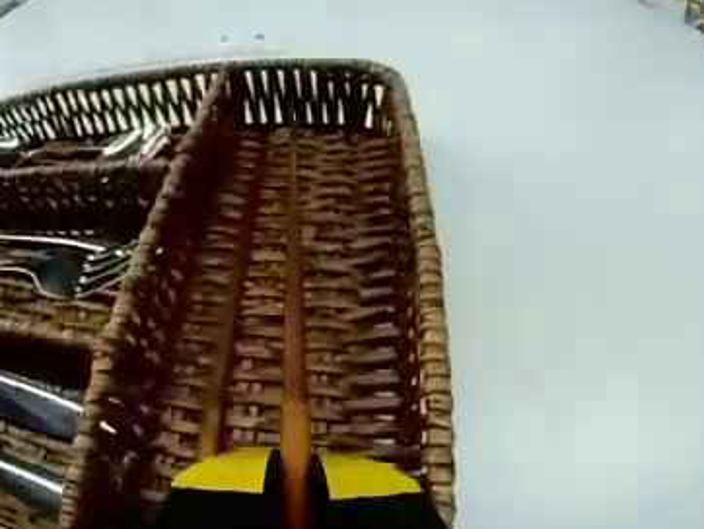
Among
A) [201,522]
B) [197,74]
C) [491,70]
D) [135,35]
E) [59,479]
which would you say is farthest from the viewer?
[135,35]

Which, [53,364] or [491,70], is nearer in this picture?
[53,364]

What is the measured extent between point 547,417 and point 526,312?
0.050 meters

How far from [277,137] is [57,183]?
0.125 metres

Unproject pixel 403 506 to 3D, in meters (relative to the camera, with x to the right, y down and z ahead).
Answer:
(0.013, 0.053, 0.080)

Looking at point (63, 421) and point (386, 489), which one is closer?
point (386, 489)

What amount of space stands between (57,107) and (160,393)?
21.2 cm

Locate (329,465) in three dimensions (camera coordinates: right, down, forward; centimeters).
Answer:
(-0.4, 5.2, 9.8)

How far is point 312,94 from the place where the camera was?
21.9 cm

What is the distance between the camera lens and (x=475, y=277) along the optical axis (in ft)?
0.623

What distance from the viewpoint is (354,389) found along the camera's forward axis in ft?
0.485

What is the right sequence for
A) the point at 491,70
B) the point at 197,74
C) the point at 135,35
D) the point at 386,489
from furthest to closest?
the point at 135,35 > the point at 491,70 > the point at 197,74 > the point at 386,489

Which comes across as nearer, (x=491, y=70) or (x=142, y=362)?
(x=142, y=362)

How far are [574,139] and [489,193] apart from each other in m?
0.116

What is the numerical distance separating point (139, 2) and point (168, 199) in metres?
0.525

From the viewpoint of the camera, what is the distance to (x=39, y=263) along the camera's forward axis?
166 millimetres

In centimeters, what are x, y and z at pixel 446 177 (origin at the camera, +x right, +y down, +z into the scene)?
(5.5, -4.9, 22.9)

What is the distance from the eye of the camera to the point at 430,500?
0.081m

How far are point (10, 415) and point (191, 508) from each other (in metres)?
0.122

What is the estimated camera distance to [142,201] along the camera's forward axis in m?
0.169

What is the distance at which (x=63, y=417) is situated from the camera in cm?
12.5

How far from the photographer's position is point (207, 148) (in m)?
0.177

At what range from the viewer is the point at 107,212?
0.570 ft
